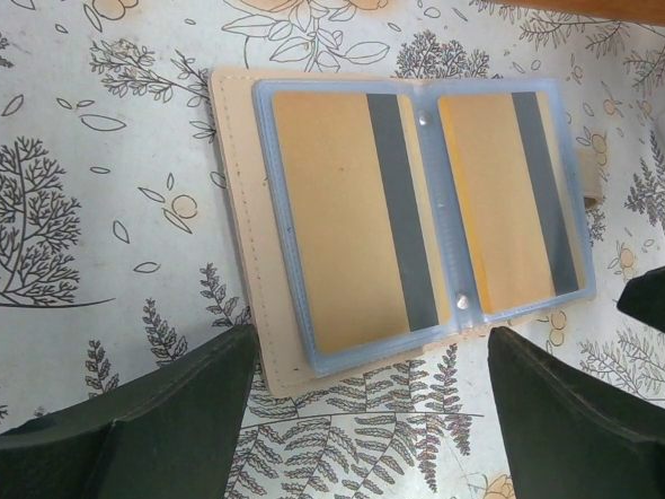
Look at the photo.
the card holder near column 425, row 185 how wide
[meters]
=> 0.096
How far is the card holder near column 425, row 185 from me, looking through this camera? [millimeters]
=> 177
